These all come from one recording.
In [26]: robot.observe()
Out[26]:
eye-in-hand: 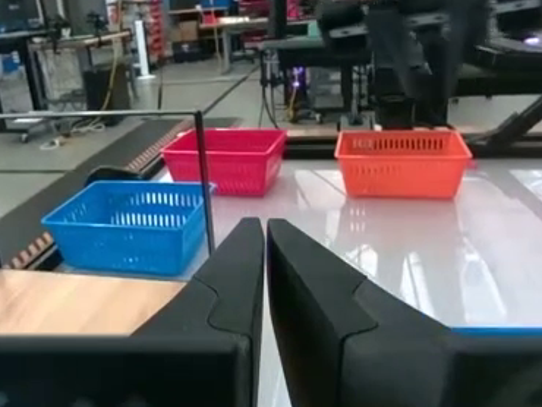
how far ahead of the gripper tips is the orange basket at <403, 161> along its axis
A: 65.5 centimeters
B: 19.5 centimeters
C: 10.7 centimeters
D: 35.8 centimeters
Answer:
D
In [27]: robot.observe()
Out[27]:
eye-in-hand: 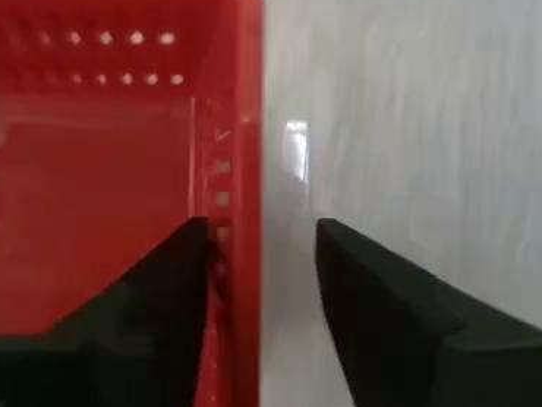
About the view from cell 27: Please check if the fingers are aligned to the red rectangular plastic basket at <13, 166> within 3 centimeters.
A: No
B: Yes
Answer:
A
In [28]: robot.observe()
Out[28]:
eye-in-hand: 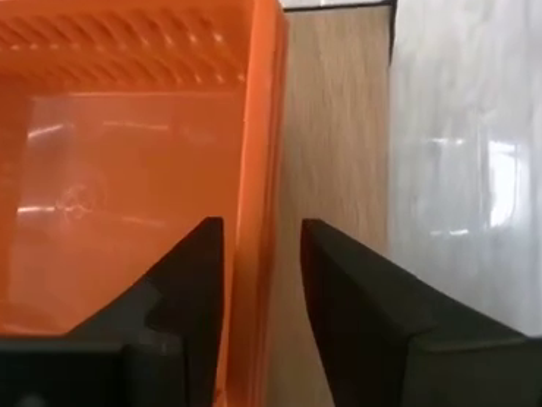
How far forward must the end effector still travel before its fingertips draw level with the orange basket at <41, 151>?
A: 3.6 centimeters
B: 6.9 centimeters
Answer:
B
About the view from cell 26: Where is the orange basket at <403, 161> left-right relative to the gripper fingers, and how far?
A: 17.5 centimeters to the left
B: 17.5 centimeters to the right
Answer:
B
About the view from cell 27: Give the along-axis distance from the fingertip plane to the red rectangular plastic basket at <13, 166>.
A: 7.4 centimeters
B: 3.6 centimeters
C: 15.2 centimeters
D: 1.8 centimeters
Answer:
B
